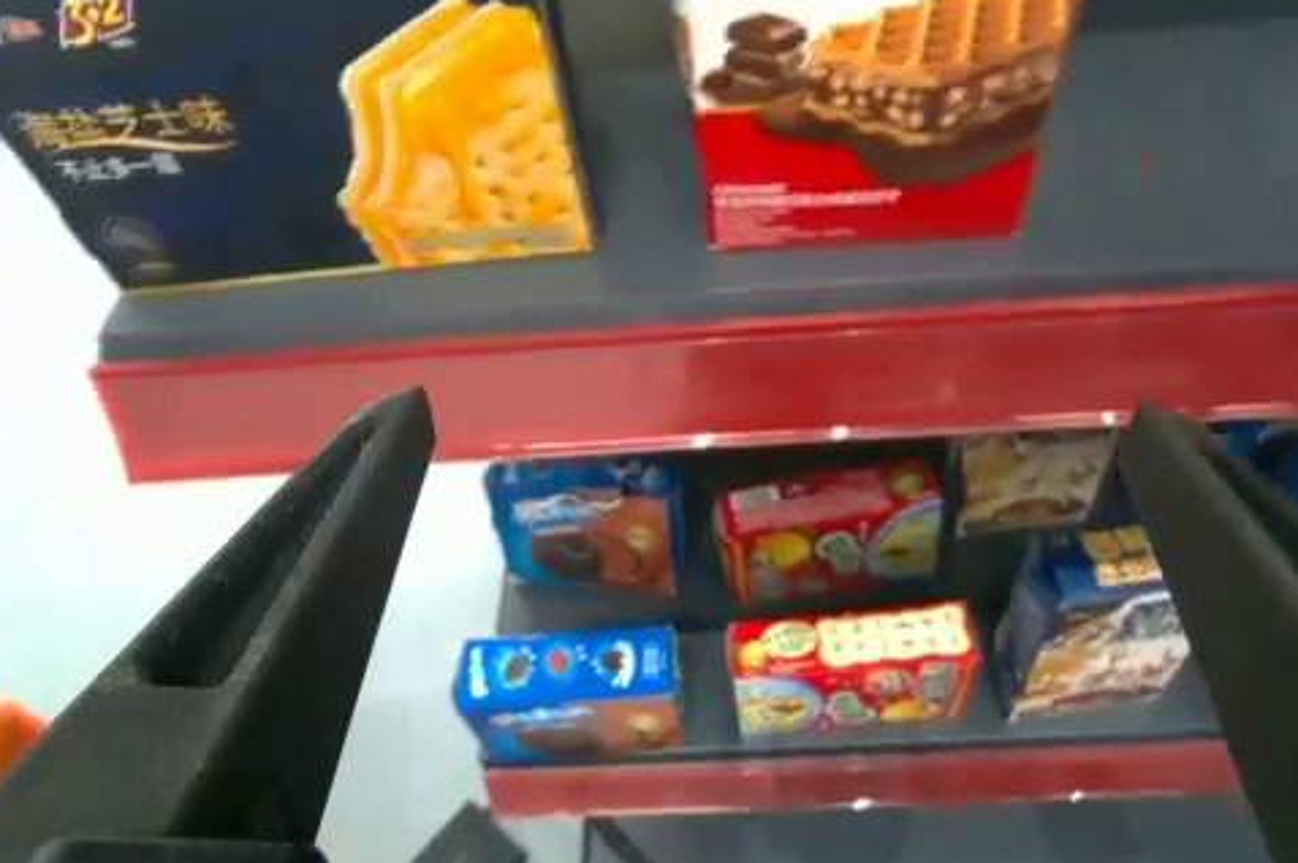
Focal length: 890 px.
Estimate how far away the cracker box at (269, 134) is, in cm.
25.1
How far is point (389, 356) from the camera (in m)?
0.277
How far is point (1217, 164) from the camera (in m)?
0.293
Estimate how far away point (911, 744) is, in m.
0.575
